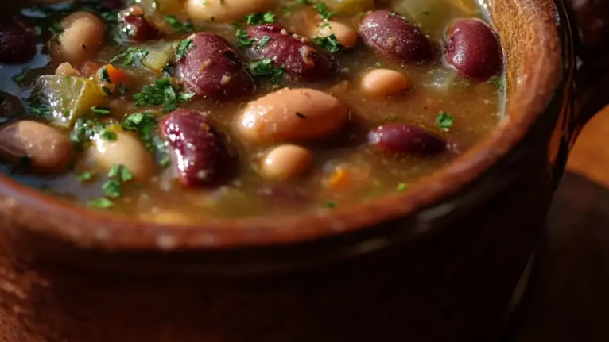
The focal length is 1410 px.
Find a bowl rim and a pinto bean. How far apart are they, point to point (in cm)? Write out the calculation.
Bowl rim: at (213, 234), depth ≈ 20.7 cm
Pinto bean: at (292, 116), depth ≈ 25.2 cm
Difference in the image plane ≈ 2.1 cm
Depth difference = 25.2 - 20.7 = 4.5 cm
Straight-line distance = √(difference in the image plane² + depth difference²) = √(2.1² + 4.5²) = 5.0 cm
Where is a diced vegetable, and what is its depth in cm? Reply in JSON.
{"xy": [68, 96], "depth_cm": 26.3}
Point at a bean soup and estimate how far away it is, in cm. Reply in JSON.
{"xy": [219, 67], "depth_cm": 26.3}
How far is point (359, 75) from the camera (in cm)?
27.1
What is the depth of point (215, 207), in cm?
24.1
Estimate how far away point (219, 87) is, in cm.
26.2
